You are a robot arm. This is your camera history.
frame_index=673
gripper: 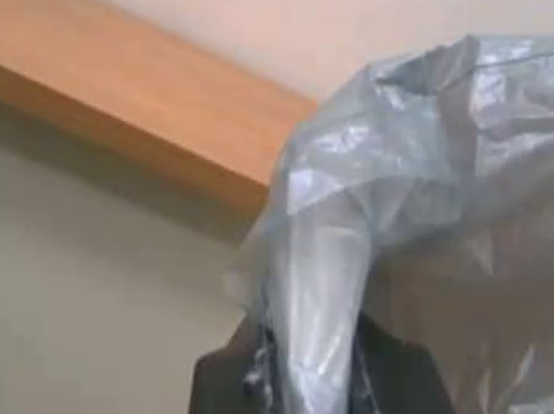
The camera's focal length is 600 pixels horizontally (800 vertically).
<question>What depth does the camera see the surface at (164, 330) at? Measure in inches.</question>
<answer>12.7 in</answer>
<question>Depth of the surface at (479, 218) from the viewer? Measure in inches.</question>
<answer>6.1 in</answer>
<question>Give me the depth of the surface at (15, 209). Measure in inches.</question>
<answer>11.7 in</answer>
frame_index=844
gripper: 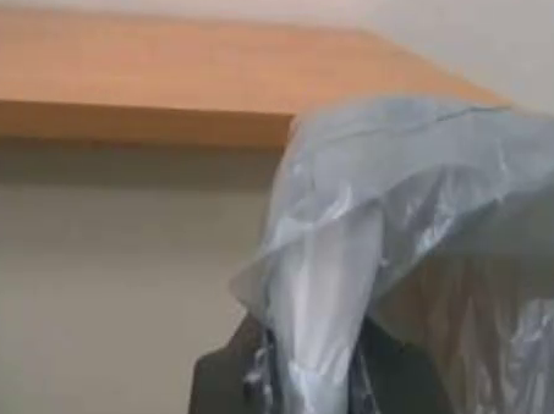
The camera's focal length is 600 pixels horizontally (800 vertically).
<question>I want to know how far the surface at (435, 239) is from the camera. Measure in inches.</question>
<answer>5.7 in</answer>
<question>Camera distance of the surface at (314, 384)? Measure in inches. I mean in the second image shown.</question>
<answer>4.8 in</answer>
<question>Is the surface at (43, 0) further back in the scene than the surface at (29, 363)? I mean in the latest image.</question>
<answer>yep</answer>
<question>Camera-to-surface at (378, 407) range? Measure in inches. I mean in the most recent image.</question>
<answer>4.2 in</answer>
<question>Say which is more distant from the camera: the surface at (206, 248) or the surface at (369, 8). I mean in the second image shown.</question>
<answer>the surface at (369, 8)</answer>
